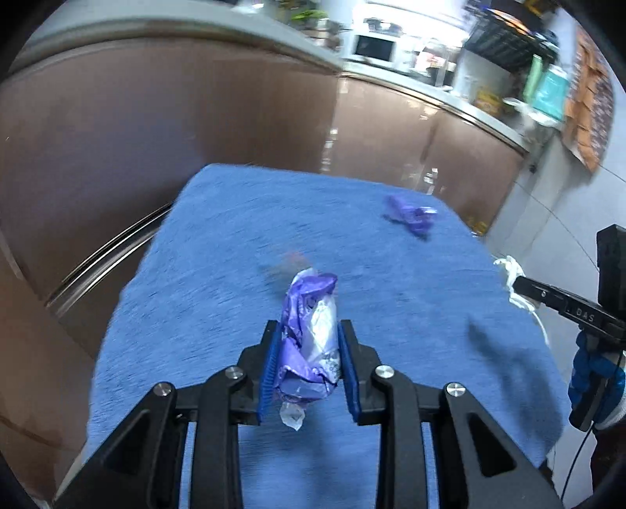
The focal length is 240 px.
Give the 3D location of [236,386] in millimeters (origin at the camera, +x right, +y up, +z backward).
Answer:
(-25, -41, -70)

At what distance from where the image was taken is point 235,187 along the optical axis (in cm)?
38.6

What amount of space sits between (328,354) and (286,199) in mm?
321

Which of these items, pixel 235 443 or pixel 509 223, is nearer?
pixel 235 443

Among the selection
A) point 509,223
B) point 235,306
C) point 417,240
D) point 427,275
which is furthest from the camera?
point 509,223

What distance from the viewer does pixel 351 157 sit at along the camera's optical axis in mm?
1032

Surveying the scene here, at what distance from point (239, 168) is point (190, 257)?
10.26 inches

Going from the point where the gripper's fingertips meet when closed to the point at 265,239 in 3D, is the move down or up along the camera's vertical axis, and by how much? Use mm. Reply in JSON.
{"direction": "up", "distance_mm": 65}

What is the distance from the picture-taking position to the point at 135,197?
30.2 cm

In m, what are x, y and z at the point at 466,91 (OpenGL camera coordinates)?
(0.942, 1.040, -0.928)

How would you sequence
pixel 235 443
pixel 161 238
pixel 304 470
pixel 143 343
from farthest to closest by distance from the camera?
pixel 161 238
pixel 143 343
pixel 304 470
pixel 235 443

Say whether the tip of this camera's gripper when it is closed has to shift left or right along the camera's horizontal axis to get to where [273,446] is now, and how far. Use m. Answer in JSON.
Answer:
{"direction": "left", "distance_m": 0.026}

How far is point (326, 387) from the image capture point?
9.1 cm

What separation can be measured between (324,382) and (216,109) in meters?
0.49

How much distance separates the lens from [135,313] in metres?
0.18

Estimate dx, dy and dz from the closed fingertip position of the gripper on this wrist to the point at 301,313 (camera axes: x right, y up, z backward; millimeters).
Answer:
(-4, 11, 15)

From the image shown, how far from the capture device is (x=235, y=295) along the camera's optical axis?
229mm

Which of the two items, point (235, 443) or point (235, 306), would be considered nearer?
point (235, 443)

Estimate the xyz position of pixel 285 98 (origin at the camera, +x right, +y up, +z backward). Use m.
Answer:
(-0.072, 0.469, -0.565)

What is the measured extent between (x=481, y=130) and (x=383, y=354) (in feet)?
3.42

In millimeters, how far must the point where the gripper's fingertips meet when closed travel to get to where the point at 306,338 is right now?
25

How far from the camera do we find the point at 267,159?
650 mm

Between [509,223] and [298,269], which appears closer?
[298,269]

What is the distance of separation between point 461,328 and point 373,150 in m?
0.94

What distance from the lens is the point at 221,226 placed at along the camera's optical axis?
30.4cm

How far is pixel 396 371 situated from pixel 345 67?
1.13 m

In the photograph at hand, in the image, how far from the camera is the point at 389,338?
0.23 meters
